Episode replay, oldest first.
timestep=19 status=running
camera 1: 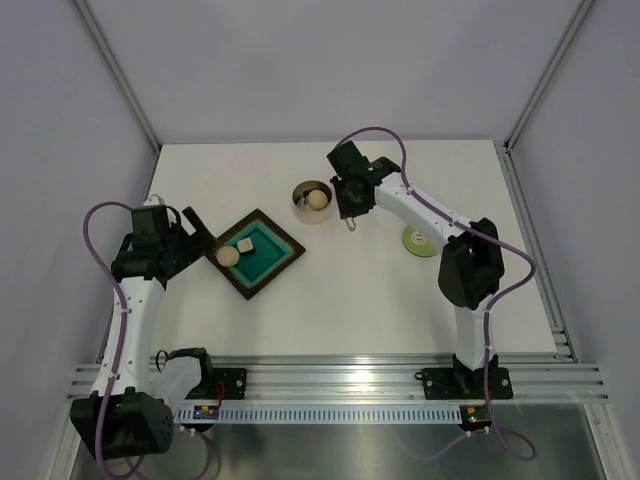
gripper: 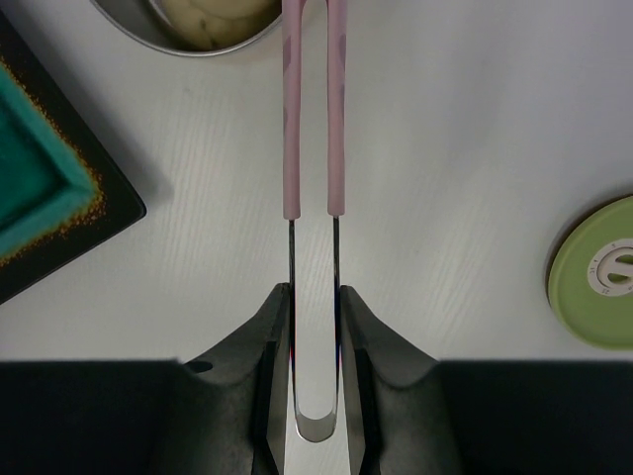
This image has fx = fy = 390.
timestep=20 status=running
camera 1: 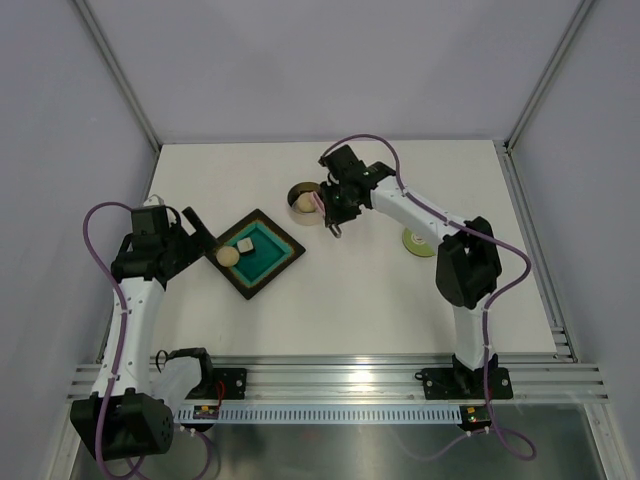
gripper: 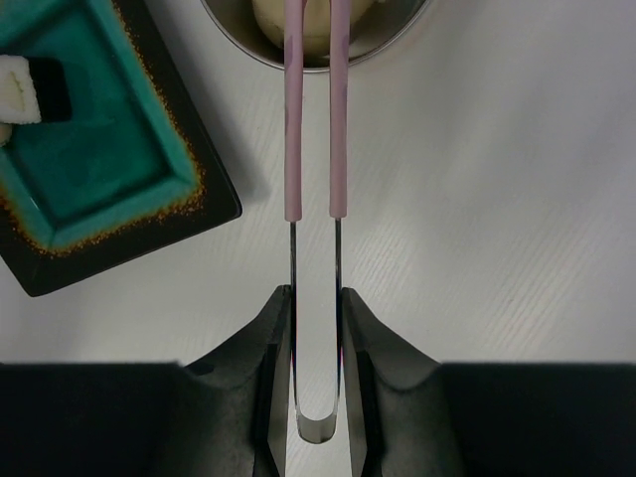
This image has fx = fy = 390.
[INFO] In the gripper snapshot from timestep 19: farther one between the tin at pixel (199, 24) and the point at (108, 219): the point at (108, 219)
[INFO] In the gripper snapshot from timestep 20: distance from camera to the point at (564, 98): 206 mm
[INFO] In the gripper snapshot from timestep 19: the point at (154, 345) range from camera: 306 mm
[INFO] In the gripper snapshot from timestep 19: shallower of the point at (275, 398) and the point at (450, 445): the point at (450, 445)
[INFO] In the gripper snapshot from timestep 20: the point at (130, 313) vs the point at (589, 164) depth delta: 113 mm
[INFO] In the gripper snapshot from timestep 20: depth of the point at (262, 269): 283 mm
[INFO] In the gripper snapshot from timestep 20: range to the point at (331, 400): 310 mm
